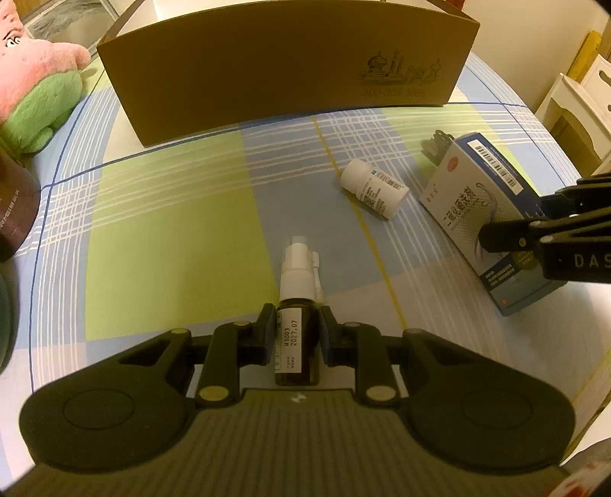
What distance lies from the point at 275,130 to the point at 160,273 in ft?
0.531

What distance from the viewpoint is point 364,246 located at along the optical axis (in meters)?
0.198

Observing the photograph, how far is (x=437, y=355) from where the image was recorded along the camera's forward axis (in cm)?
7.8

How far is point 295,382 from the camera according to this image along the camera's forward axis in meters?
0.124

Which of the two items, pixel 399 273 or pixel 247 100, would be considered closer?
pixel 399 273

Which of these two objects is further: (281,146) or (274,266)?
(281,146)

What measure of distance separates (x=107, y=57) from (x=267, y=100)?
0.483 feet

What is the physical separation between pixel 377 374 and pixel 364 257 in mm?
130

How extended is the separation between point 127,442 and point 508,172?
22.4 cm

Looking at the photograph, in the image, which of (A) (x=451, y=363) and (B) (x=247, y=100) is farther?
(B) (x=247, y=100)

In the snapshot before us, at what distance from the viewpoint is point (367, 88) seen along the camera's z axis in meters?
0.245

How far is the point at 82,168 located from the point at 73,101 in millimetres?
141

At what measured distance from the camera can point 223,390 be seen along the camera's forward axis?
0.062 meters

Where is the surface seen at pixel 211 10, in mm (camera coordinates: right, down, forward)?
(-60, -161, 142)

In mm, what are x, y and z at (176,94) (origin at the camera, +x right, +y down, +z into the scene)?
(-102, -124, 201)

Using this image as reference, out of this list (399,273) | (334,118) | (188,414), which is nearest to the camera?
(188,414)

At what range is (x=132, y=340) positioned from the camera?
0.162 metres

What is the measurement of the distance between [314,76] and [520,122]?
1.032 feet

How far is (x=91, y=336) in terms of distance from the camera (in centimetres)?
15.9

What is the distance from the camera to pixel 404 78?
9.37 inches

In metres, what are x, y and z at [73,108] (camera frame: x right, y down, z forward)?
(-0.319, -0.190, 0.276)

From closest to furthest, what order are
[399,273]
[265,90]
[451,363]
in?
[451,363], [399,273], [265,90]

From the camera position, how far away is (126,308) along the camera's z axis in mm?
172
